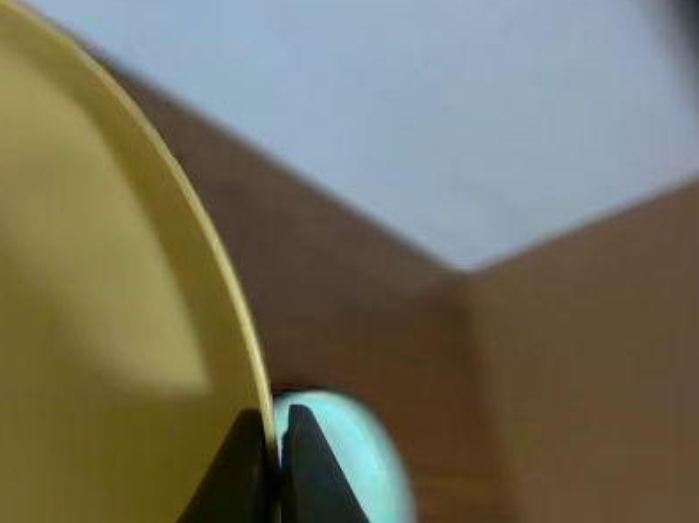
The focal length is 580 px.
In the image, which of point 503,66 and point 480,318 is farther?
point 480,318

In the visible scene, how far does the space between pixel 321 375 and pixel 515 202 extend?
384 millimetres

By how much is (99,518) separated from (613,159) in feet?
2.428

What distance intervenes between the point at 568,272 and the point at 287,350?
1.473 ft

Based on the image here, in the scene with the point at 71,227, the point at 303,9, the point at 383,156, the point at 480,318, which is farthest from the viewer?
the point at 480,318

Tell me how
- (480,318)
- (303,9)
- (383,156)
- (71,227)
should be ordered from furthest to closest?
(480,318) → (383,156) → (303,9) → (71,227)

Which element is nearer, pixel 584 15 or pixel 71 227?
pixel 71 227

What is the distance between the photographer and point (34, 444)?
115 millimetres

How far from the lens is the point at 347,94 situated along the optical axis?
0.575 metres

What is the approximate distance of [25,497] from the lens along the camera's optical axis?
115 millimetres

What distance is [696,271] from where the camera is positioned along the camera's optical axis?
2.349 ft

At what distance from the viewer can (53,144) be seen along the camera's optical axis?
10.9 centimetres

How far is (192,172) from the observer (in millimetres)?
533

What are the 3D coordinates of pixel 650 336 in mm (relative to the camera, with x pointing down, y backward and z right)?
(86, -720, 344)

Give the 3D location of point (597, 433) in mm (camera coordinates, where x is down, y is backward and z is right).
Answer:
(201, -719, 284)

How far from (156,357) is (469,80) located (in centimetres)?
54.2

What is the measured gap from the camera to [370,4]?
486mm

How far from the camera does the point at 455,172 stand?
0.715 meters

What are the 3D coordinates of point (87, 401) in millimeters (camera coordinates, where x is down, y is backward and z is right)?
(29, -112, -54)

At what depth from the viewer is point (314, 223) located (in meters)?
0.664

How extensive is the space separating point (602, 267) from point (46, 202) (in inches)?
30.47

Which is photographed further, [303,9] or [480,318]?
[480,318]
